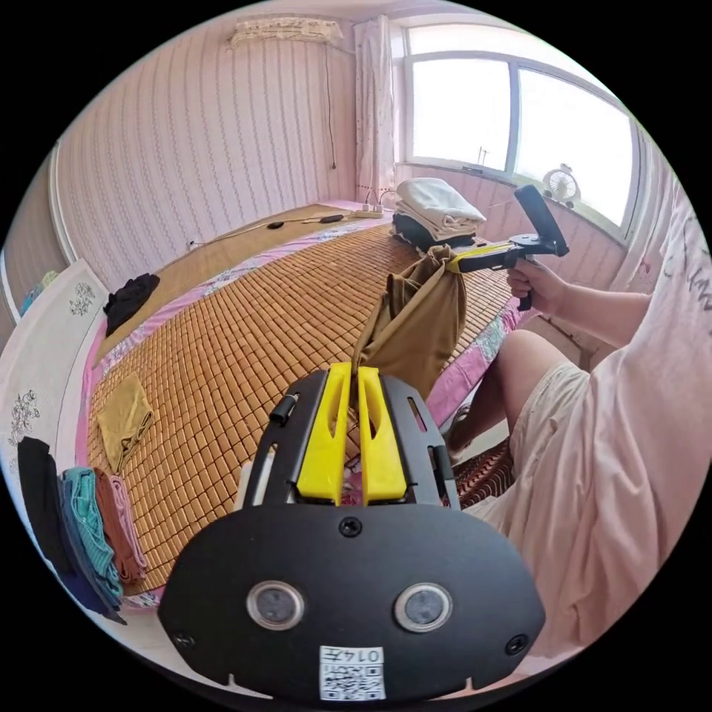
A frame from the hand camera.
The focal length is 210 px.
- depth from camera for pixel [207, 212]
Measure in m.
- 1.085 meters.
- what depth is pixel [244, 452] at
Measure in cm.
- 32.0 centimeters.
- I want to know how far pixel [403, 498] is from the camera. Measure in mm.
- 60 millimeters.
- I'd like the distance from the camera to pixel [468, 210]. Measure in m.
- 0.590 meters.
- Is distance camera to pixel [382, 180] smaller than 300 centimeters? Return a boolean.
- True
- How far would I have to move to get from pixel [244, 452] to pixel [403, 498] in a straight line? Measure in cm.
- 36.0 centimeters.
